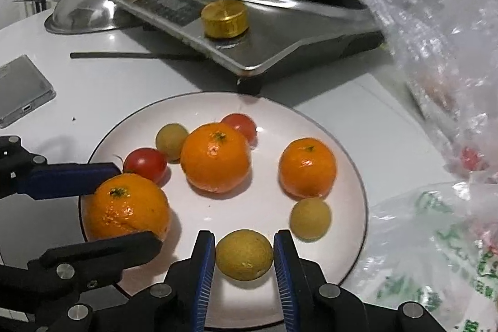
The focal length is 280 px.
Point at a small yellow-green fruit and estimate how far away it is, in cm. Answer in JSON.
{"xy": [244, 254], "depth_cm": 12.0}
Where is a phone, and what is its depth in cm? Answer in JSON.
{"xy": [19, 91], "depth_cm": 23.9}
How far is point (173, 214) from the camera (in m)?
0.170
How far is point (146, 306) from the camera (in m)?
0.070
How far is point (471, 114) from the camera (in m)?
0.228
